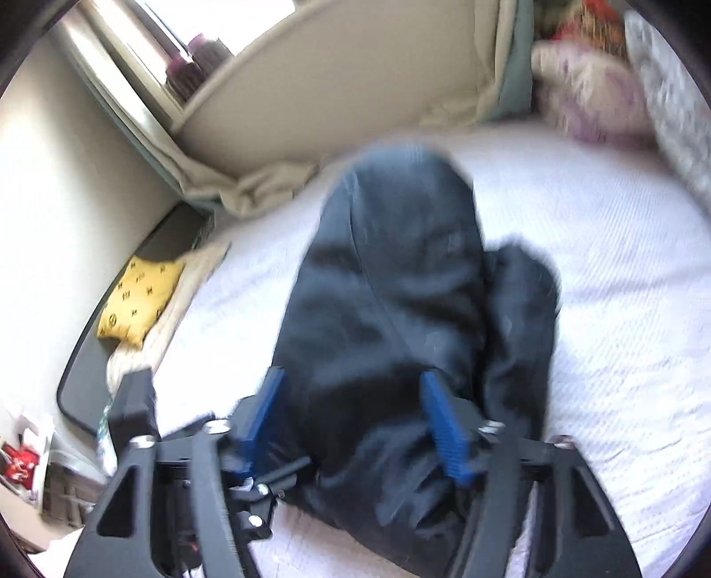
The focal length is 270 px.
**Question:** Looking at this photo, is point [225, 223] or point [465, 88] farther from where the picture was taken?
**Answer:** Point [225, 223]

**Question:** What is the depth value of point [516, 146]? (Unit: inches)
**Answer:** 15.6 in

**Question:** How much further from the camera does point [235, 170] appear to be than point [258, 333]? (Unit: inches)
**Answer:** 19.3 in

